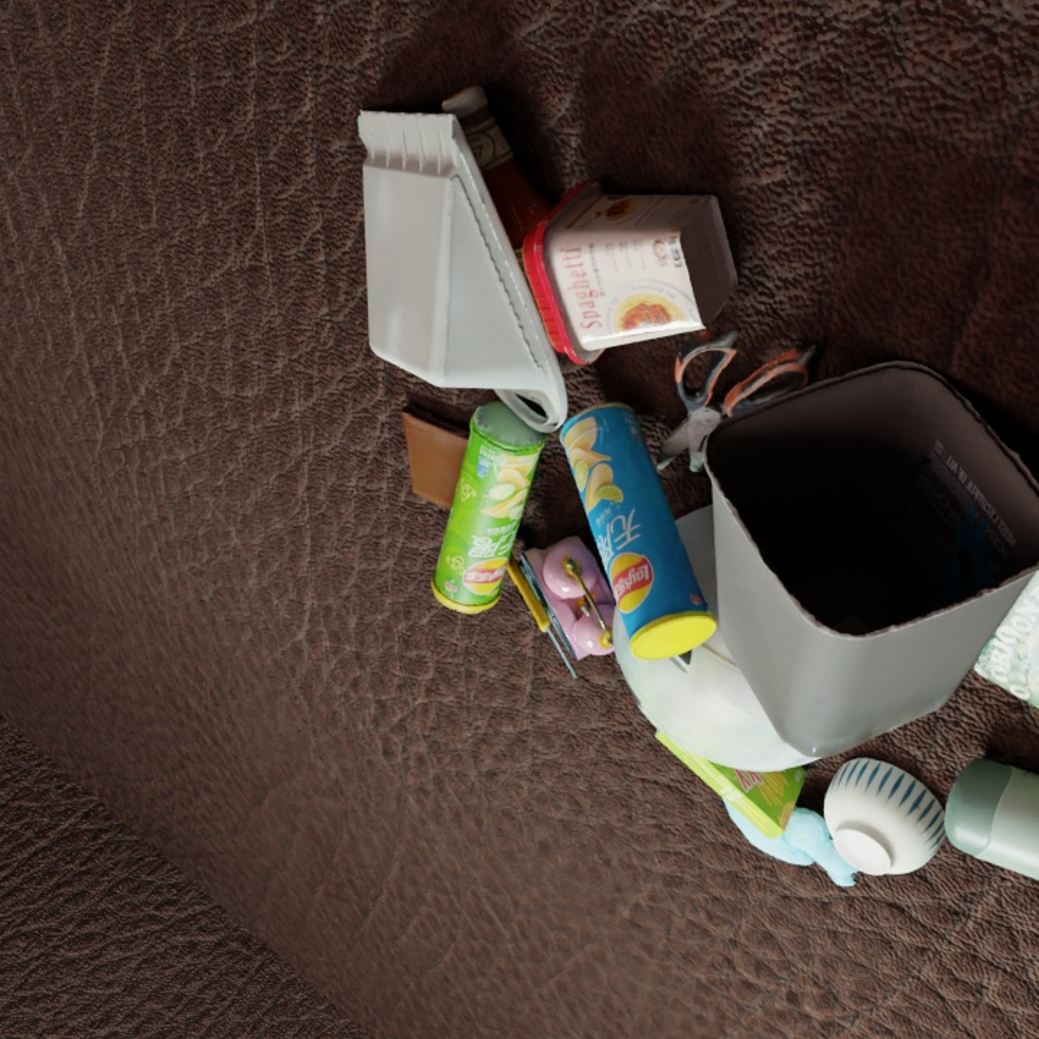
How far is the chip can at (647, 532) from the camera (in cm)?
108.6
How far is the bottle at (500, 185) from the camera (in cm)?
104.7
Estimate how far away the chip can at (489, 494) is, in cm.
126.8
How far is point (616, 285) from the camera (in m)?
0.921
